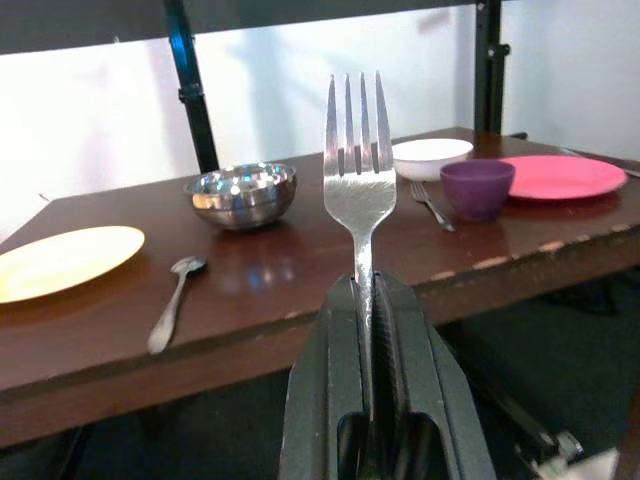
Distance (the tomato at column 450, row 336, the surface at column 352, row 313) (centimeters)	Not in view
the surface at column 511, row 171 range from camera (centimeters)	49.1
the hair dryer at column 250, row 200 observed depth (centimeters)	Hair dryer not visible
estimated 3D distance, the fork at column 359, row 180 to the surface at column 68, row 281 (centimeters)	45.9
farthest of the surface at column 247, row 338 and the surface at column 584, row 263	surface at column 584, row 263
